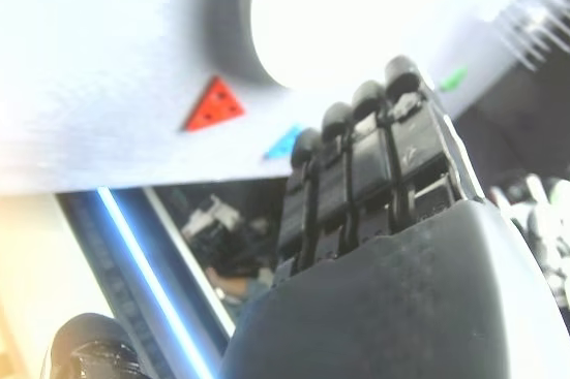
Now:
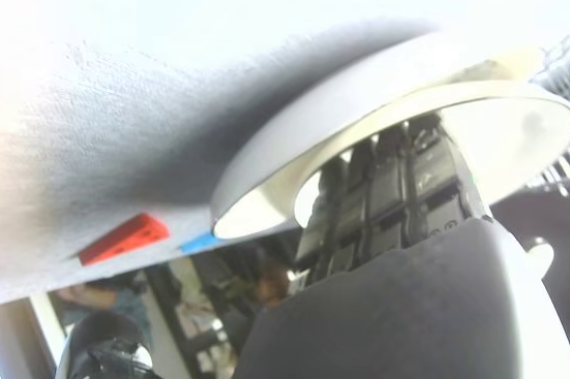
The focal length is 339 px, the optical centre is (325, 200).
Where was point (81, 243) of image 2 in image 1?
[181, 107]
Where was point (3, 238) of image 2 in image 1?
[129, 72]
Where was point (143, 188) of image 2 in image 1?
[205, 32]
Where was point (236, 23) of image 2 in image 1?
out of view
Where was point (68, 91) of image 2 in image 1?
out of view
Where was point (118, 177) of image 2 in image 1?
[183, 7]
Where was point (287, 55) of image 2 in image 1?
out of view
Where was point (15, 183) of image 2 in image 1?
out of view
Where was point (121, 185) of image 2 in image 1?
[188, 21]
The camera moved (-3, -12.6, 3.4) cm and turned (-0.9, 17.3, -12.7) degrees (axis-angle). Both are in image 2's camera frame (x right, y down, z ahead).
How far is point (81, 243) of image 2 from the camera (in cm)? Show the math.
Match in image 1: (181, 107)
Lens distortion: small
Corrected for the turn = (181, 107) rotated by (0.9, -17.3, 12.7) degrees = (69, 34)
Disparity in y = 34 − 243 = -209 px
Pixels from centre = 34 − 200 = -166 px
Depth = (focal length × move down − pixels from centre × move ahead) / disparity = (339 × (-12.6) − (-166) × 3.4) / (-209) = (-4271.4 − (-564.4)) / (-209) = -3707 / (-209) = 17.7 cm
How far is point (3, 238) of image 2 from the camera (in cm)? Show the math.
Match in image 1: (129, 72)
Lens distortion: small
Corrected for the turn = (129, 72) rotated by (0.9, -17.3, 12.7) degrees = (4, -32)
Disparity in y = -32 − 238 = -270 px
Pixels from centre = -32 − 200 = -232 px
Depth = (focal length × move down − pixels from centre × move ahead) / disparity = (339 × (-12.6) − (-232) × 3.4) / (-270) = (-4271.4 − (-788.8)) / (-270) = -3482.6 / (-270) = 12.9 cm
